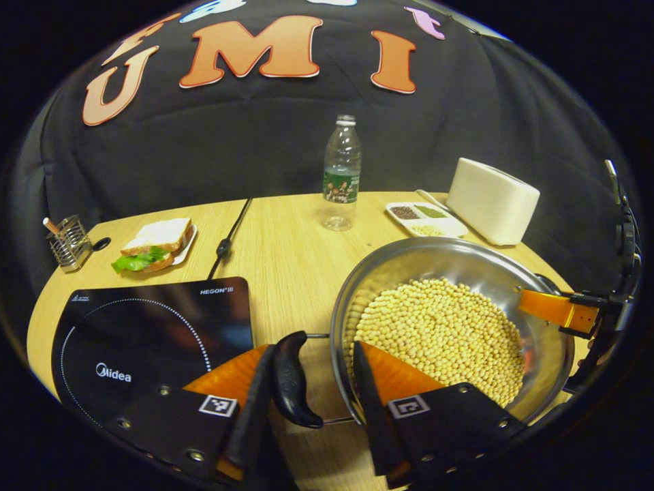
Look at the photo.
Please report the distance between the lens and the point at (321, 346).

193mm

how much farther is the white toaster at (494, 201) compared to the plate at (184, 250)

51mm

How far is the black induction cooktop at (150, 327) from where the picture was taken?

134mm

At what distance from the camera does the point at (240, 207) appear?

467mm

